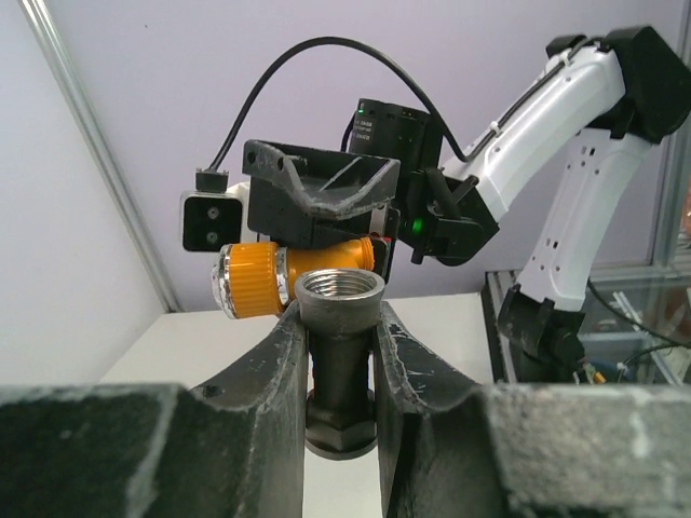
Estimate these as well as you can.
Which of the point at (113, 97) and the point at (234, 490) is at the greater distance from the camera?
point at (113, 97)

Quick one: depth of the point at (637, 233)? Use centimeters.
74.5

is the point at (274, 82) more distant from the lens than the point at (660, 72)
yes

